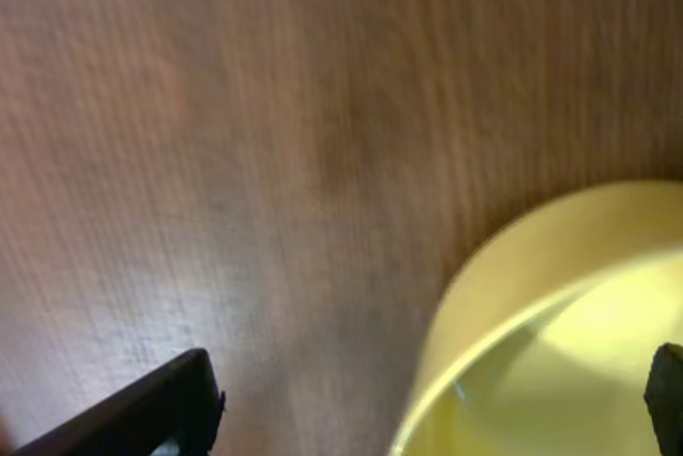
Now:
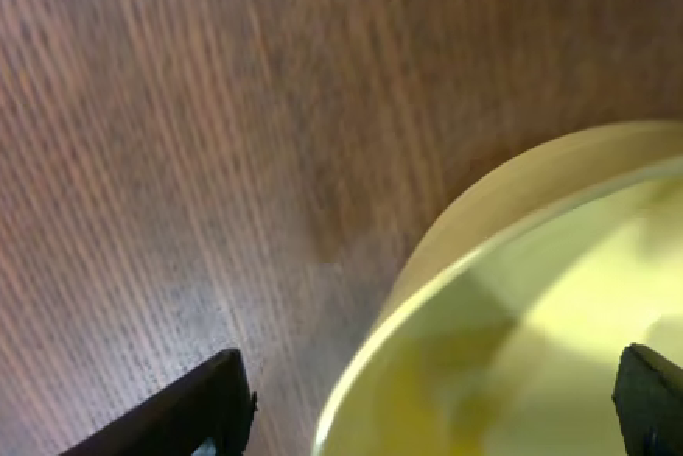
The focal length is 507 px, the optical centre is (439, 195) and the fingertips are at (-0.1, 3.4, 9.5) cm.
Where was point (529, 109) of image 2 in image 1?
[563, 164]
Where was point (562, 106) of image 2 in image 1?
[590, 163]
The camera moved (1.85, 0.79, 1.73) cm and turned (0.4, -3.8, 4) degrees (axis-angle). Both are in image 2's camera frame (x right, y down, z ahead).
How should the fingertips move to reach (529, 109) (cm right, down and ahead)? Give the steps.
Match in image 1: (563, 164)
Lens distortion: small
With the camera's turn undone = (563, 164) rotated by (-0.4, 3.8, -4) degrees = (597, 157)
Parallax in x = 597 - 529 = 68 px
Pixels from centre = 597 - 439 = 158 px
Depth = (focal length · move right - pixels from centre · move ahead) / parallax = (507 · 1.85 - 158 · 1.73) / 68 = (937.95 - 273.34) / 68 = 664.61 / 68 = 9.8 cm
Right of the camera = (x - centre x) · depth / focal length = (529 - 439) · 9.8 / 507 = 1.7 cm
Down from the camera = (y - centre y) · depth / focal length = (109 - 195) · 9.8 / 507 = -1.7 cm
Offset = (right, down, depth) - fingertips = (1.7, -1.7, 9.8) - (-0.1, 3.4, 9.5) = (1.8, -5.1, 0.3) cm
Is that point where the fingertips would close? no
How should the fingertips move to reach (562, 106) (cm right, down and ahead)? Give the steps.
Match in image 1: (590, 163)
Lens distortion: small
With the camera's turn undone = (590, 163) rotated by (-0.4, 3.8, -4) degrees = (625, 154)
Parallax in x = 625 - 562 = 63 px
Pixels from centre = 625 - 439 = 186 px
Depth = (focal length · move right - pixels from centre · move ahead) / parallax = (507 · 1.85 - 186 · 1.73) / 63 = (937.95 - 321.78) / 63 = 616.17 / 63 = 9.8 cm
Right of the camera = (x - centre x) · depth / focal length = (562 - 439) · 9.8 / 507 = 2.4 cm
Down from the camera = (y - centre y) · depth / focal length = (106 - 195) · 9.8 / 507 = -1.7 cm
Offset = (right, down, depth) - fingertips = (2.4, -1.7, 9.8) - (-0.1, 3.4, 9.5) = (2.5, -5.1, 0.3) cm
Is that point where the fingertips would close? no
